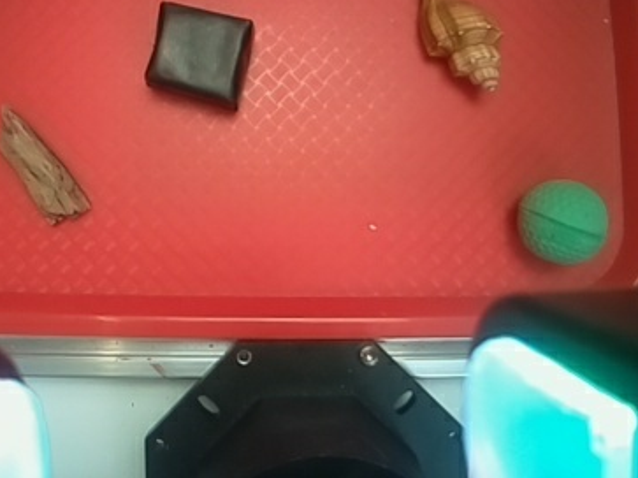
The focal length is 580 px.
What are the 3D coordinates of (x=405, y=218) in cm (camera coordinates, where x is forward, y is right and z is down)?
(30.6, 4.5, -1.0)

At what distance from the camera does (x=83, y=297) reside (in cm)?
28.9

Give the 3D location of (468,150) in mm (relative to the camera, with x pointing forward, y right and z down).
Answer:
(309, 79, -46)

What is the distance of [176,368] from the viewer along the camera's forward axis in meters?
0.30

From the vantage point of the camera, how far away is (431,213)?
1.009 feet

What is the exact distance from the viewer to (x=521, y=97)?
311 millimetres

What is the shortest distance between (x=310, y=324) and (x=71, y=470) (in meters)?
0.15

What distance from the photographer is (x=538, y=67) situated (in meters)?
0.31

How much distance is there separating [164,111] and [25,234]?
9.6 centimetres

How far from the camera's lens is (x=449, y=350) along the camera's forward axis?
30.8 cm

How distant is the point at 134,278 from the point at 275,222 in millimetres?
78

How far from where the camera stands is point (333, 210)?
302mm

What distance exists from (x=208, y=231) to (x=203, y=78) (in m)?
0.08

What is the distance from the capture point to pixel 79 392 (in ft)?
0.98

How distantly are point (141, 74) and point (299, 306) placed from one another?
0.14m

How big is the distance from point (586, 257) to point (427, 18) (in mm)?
146

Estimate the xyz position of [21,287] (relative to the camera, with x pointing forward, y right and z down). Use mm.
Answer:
(288, -153, 26)

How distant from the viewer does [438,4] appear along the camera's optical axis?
29.9 cm
